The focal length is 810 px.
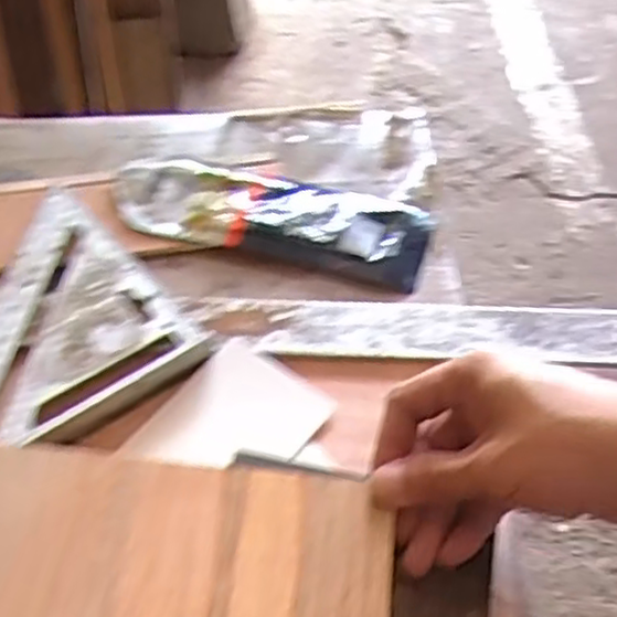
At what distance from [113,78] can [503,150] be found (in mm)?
836

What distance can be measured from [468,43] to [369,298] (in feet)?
5.85

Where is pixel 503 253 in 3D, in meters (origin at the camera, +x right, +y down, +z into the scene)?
(0.383, -0.108, 1.589)

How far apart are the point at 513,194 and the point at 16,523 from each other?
1505mm

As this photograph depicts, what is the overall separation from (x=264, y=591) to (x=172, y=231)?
0.829 ft

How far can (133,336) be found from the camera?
439 mm

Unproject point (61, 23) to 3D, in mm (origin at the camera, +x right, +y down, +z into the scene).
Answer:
(-415, -478, 1356)

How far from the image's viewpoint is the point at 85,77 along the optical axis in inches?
56.76

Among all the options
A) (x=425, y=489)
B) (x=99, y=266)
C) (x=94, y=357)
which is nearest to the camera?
(x=425, y=489)

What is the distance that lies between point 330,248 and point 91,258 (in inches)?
5.67

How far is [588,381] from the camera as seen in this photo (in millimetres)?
329

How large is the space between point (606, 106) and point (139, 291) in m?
1.70

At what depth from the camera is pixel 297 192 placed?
1.718 feet

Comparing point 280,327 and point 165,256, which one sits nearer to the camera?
point 280,327

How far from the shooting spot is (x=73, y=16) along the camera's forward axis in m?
1.37

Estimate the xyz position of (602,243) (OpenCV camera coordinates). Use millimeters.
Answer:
(583, -129, 1612)

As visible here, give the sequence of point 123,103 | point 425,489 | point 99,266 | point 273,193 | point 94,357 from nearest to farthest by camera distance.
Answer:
point 425,489 → point 94,357 → point 99,266 → point 273,193 → point 123,103

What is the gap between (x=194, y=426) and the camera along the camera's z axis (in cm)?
41.6

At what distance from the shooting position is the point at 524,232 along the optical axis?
1.64m

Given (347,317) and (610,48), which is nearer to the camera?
(347,317)

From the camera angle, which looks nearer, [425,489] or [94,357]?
[425,489]

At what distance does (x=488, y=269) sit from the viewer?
1.56 m

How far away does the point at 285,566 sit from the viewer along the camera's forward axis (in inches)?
13.15
